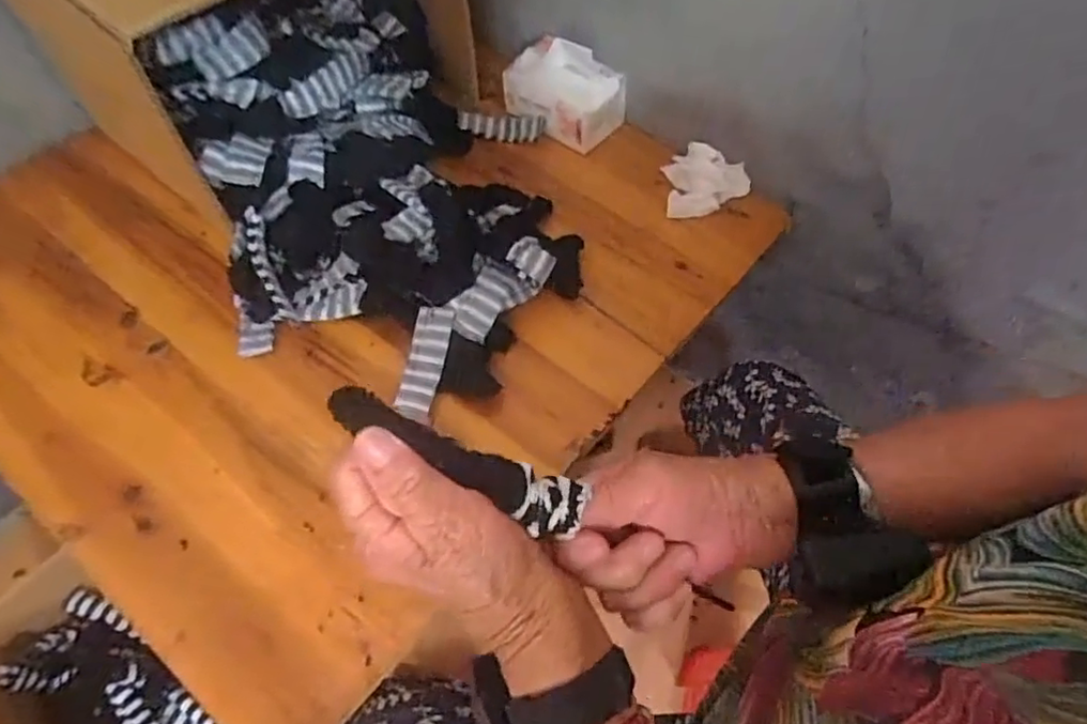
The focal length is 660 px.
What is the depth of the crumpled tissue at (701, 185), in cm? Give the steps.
Endpoints: (665, 179), (750, 179)
Physical size: about 10.5 cm
Size in pixels = 750 - 665 = 85 px
Distance = focal length * physical size / size in pixels = 660 * 10.5 / 85 = 81.5 cm
